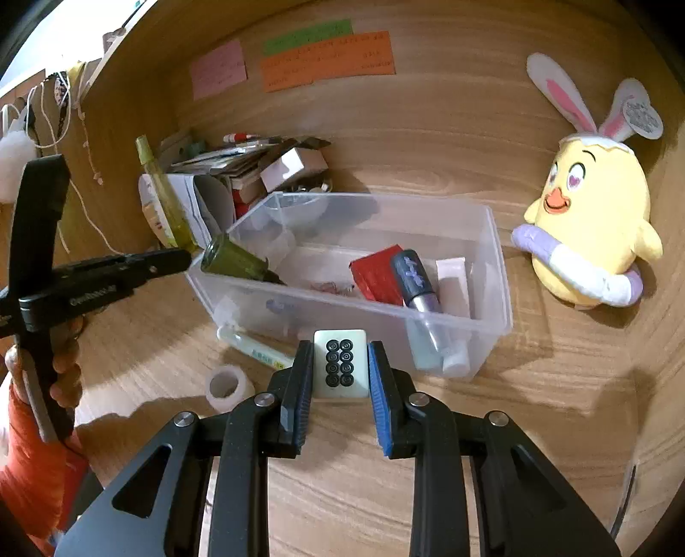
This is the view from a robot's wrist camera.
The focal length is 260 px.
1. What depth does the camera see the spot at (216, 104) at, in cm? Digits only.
36.7
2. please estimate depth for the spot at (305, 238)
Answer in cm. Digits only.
34.5
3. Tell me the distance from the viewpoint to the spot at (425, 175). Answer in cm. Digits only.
32.5
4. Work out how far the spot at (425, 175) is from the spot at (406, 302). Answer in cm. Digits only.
21.6
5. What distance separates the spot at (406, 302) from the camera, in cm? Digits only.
20.1
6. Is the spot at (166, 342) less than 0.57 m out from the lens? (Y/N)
Y.
